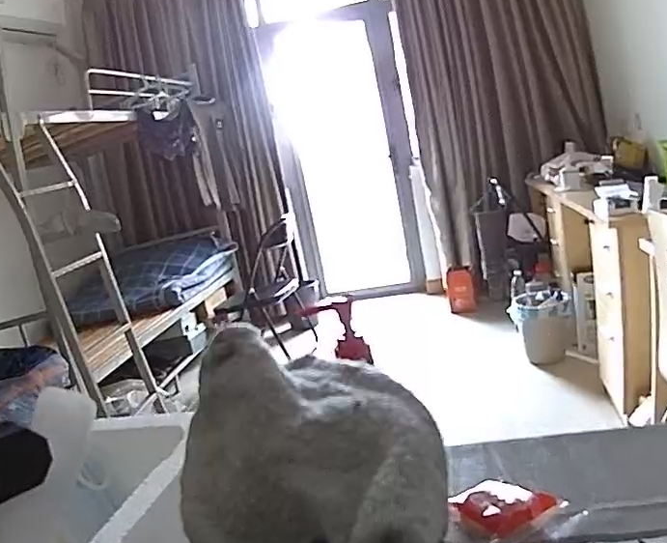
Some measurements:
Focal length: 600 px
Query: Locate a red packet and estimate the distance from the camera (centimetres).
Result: [505, 505], 39.9 centimetres
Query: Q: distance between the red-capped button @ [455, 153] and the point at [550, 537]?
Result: Not visible
